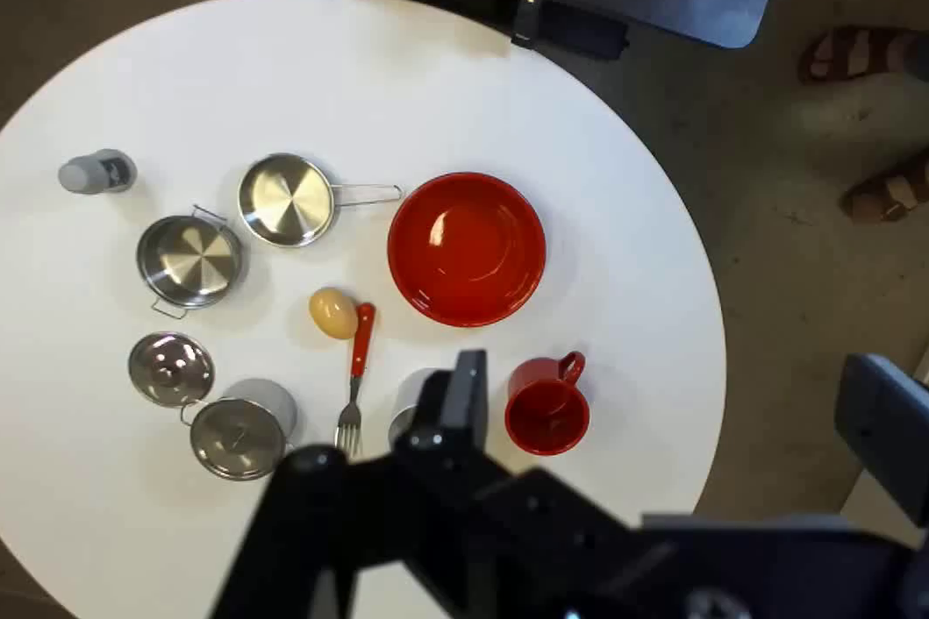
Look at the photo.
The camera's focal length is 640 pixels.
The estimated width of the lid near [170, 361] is 9.4cm.
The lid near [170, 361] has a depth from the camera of 72.3cm.
